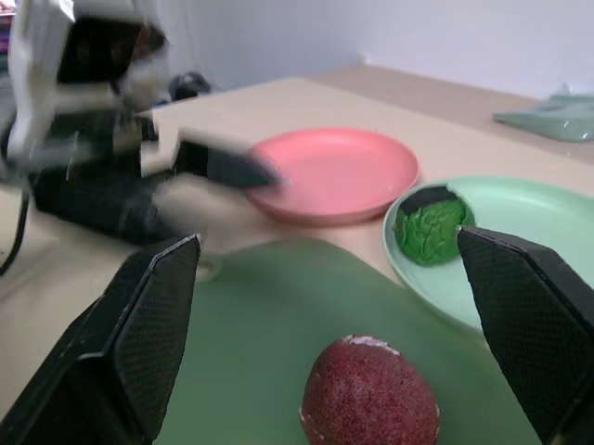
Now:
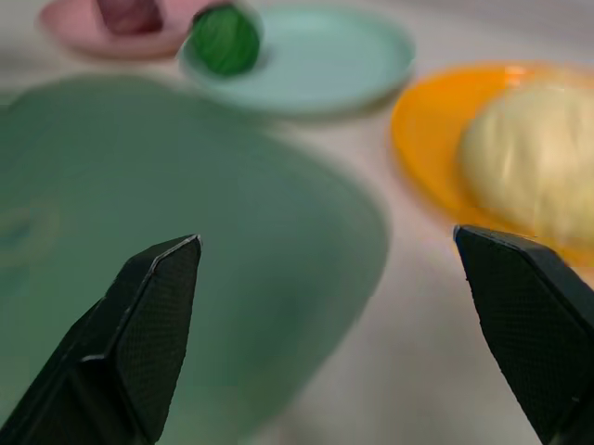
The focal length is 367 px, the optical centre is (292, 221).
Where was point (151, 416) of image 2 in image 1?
on the gripper
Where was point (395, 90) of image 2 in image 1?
out of view
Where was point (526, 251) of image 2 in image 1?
on the gripper
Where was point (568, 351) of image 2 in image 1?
on the gripper
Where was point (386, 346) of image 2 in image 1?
out of view
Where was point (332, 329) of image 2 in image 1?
out of view
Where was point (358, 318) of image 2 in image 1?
out of view
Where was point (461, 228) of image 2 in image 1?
on the gripper
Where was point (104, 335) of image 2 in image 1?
on the gripper
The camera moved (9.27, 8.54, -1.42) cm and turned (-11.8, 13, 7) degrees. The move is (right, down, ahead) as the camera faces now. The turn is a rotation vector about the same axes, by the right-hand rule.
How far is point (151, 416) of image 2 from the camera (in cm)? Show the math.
Match in image 1: it moves with the camera, so can't triangulate
Estimated depth: about 6.6 cm
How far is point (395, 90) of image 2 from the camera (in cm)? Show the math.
Match in image 1: out of view, so can't triangulate
Estimated depth: about 29.8 cm
